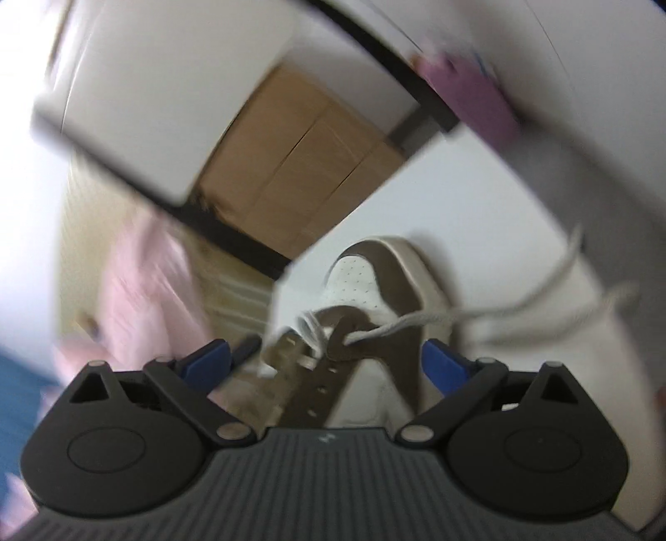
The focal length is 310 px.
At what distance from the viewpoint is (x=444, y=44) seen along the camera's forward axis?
529 mm

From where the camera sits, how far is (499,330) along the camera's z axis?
173 mm

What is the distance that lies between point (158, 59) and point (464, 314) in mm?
380

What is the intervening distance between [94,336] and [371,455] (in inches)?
58.95

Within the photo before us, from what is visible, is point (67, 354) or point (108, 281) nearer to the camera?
point (108, 281)

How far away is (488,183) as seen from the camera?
0.747 feet

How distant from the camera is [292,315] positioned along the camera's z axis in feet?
1.292

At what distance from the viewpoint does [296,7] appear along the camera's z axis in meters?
0.212

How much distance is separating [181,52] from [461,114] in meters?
0.639

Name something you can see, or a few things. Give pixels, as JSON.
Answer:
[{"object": "shoe", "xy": [375, 283]}]

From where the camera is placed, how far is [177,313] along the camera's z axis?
622mm

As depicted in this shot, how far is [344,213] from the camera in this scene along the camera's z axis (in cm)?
78.0

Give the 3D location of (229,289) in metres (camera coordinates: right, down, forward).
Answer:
(-0.250, 0.055, 0.783)

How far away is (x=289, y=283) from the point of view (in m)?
0.438

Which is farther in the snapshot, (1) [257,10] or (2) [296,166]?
(2) [296,166]

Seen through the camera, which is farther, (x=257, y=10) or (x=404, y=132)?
(x=404, y=132)

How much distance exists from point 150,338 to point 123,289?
25.3cm

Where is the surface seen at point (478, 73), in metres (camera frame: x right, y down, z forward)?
(0.347, -0.442, 0.537)
